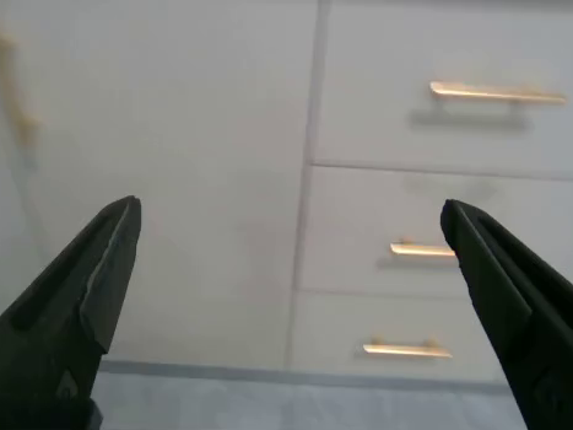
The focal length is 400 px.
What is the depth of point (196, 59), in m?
0.530
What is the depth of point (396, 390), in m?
0.836
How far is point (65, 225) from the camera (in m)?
0.693
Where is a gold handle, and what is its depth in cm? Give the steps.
Position in the image: (444, 90)
Opposite edges: (429, 88), (566, 98)
Size in pixels = √((566 − 429)² + (98 − 88)²) = 137 px
Actual size ≈ 18.8 cm
Depth = focal length × actual size ÷ size in pixels = 400 × 18.8 ÷ 137 = 54.9 cm
